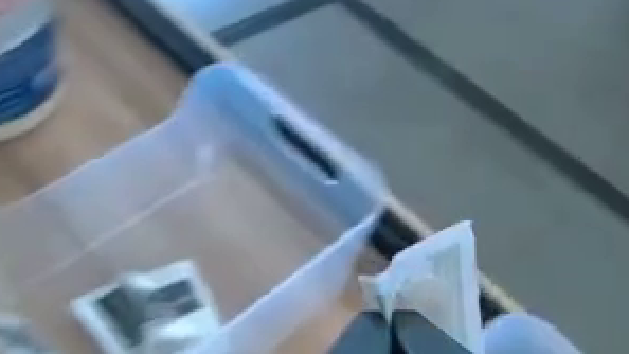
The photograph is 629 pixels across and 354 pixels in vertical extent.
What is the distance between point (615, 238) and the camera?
162.5 centimetres

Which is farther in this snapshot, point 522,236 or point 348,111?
point 348,111

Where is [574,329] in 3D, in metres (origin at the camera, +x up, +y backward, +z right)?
(-0.329, -1.448, 0.564)

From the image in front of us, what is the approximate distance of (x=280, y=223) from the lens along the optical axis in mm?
435

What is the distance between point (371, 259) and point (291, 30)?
1627 millimetres

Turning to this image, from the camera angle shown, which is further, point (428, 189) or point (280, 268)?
point (428, 189)

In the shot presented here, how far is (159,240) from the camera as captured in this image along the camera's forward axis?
416mm

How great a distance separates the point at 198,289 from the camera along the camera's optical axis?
0.382m

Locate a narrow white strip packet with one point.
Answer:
(441,280)

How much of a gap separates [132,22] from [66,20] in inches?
1.92

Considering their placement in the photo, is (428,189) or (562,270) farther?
(428,189)

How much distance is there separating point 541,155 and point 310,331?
4.967ft

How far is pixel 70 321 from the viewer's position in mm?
374

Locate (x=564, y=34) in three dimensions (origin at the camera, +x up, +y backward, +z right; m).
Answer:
(0.436, -2.137, 0.774)

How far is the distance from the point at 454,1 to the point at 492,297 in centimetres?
191.6

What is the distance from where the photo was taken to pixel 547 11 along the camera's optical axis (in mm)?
2202

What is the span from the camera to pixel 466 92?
190.1 cm

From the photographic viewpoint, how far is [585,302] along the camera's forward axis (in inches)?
58.88
